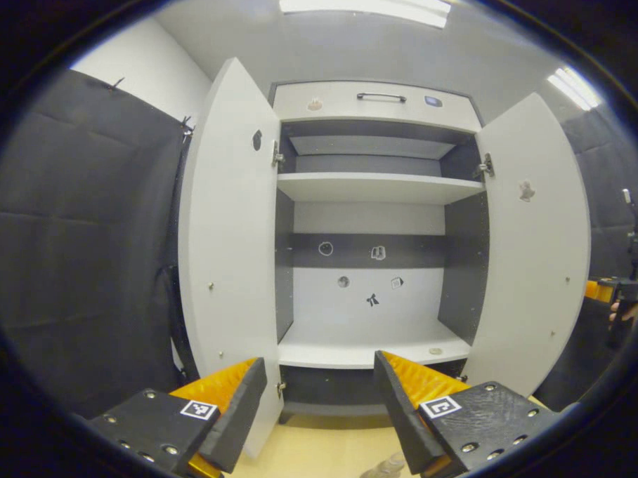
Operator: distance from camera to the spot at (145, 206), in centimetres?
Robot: 77.9 cm
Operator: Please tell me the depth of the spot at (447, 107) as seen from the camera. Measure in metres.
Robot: 0.404 m
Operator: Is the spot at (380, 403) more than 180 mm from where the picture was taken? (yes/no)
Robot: Yes
